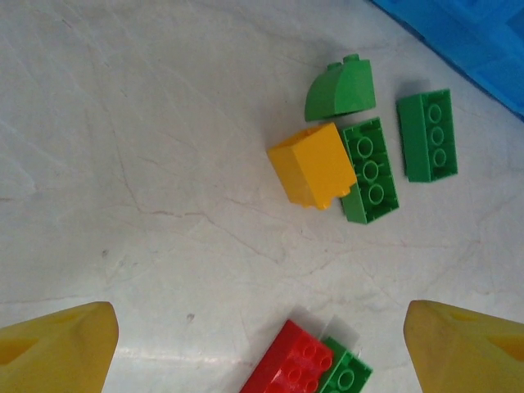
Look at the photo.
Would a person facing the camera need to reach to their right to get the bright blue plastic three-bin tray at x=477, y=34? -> no
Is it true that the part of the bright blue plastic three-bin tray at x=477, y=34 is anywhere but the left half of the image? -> yes
